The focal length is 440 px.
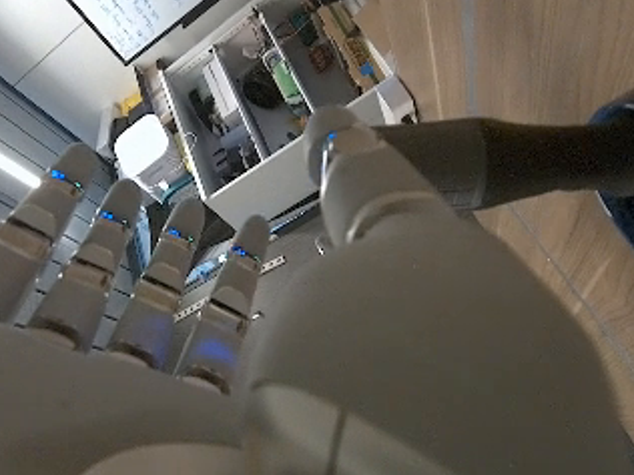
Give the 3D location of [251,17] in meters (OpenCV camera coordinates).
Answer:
(-0.370, -1.094, 2.411)

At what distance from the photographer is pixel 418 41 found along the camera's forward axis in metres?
0.738

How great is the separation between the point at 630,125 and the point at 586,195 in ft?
1.125

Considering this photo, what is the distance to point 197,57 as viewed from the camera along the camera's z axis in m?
2.472

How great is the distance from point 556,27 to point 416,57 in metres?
0.389

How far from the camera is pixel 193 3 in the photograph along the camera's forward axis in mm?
2188

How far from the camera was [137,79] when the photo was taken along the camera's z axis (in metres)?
2.484

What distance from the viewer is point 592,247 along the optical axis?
1.898 ft

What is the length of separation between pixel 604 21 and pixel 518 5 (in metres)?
0.098

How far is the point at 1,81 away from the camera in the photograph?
7.130 ft

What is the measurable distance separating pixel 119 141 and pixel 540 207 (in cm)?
204.2

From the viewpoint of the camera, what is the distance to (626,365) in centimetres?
67.0

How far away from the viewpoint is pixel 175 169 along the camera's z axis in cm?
222.0

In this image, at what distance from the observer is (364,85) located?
2107 mm

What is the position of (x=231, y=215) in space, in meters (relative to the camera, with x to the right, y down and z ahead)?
(-0.454, -0.105, 2.272)

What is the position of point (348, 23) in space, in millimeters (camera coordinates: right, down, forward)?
(109, -890, 2131)
